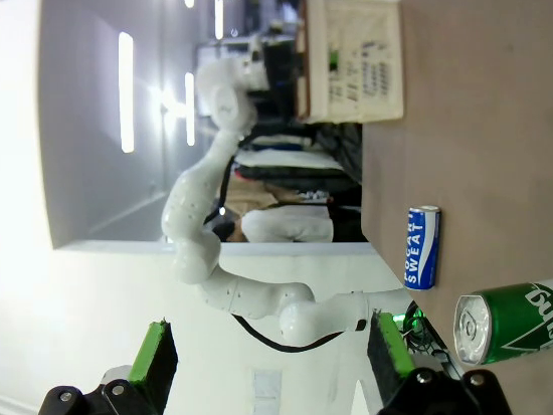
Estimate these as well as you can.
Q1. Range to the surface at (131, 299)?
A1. Approximately 1.89 m.

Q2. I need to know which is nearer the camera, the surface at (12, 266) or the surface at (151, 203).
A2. The surface at (12, 266).

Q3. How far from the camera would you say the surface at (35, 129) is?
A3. Approximately 1.70 m.

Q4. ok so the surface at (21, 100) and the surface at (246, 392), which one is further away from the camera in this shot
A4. The surface at (246, 392).

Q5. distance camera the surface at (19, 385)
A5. Approximately 2.04 m.

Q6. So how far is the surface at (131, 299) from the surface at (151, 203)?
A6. Approximately 1.60 m.

